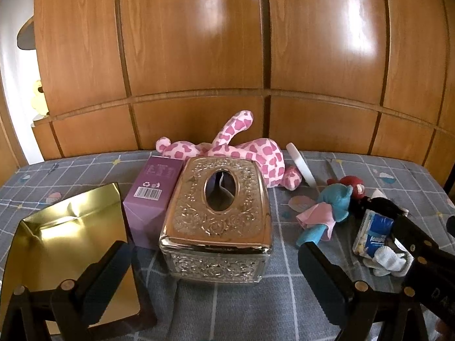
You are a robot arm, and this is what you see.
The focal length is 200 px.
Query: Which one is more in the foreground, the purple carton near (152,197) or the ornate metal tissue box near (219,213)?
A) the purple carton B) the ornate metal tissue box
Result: B
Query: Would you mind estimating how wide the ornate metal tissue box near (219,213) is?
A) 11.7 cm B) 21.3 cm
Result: A
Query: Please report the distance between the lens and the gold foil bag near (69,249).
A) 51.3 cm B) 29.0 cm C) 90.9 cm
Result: B
